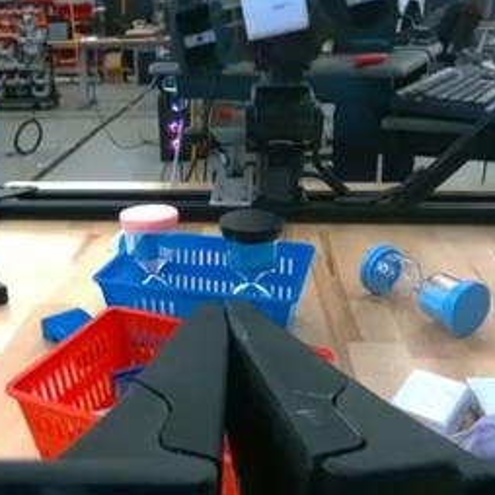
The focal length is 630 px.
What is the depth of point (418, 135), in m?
0.985
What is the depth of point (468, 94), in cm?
101.8
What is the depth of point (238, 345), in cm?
8.5
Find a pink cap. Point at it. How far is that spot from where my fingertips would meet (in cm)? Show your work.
Where the fingertips would meet: at (224, 324), depth ≈ 11.0 cm
Pink cap: at (152, 217), depth ≈ 46.7 cm
Ahead = object depth − fingertip depth = 46.7 − 11.0 = 35.7 cm
Right of the fingertips ≈ -1.9 cm
Down from the fingertips ≈ -1.7 cm
Straight-line distance = √(ahead² + right² + down²) = √(35.7² + (-1.9)² + (-1.7)²) = 35.8 cm
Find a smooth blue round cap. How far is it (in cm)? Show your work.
Location: (379, 277)
Edge pixels: (380, 244), (380, 293)
Span in the image = 293 − 244 = 49 px
Actual span ≈ 4.2 cm
Distance = focal length × actual span ÷ span in the image = 630 × 4.2 ÷ 49 = 54.0 cm
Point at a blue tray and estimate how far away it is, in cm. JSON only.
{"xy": [201, 277], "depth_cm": 48.0}
